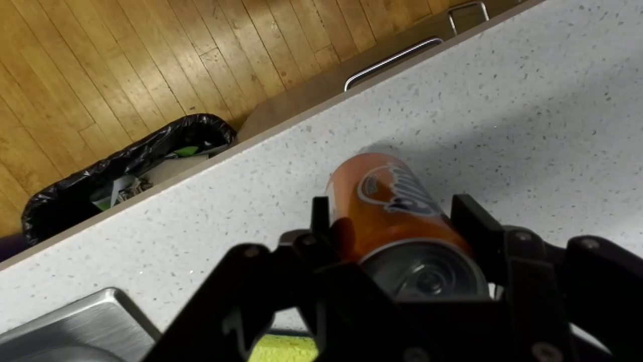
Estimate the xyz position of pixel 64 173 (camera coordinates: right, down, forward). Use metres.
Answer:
(-0.748, -0.024, 1.061)

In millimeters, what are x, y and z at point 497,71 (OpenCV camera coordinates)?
(110, -70, 233)

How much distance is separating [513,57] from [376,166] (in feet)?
0.410

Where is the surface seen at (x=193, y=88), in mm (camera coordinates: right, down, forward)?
(-361, -256, 1016)

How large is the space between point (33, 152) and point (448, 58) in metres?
1.201

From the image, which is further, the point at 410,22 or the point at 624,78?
the point at 410,22

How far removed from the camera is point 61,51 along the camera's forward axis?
95.7cm

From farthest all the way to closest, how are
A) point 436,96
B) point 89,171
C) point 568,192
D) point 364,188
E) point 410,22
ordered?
point 410,22 → point 89,171 → point 568,192 → point 436,96 → point 364,188

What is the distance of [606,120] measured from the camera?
0.252 metres

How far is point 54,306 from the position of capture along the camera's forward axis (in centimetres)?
25.5

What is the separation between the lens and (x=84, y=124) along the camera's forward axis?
3.355ft

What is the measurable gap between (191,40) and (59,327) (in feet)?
2.885

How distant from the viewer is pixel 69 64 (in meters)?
0.970

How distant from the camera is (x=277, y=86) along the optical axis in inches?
40.62

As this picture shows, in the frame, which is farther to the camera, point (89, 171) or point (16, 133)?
point (16, 133)

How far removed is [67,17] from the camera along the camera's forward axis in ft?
3.064

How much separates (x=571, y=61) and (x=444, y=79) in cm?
8.4

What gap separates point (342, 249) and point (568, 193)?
215 mm

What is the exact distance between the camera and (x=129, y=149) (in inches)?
22.61

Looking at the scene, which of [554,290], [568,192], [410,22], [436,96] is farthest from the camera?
[410,22]

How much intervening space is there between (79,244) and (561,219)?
0.339 m

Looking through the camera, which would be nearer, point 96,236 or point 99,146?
point 96,236

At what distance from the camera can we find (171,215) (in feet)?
0.793
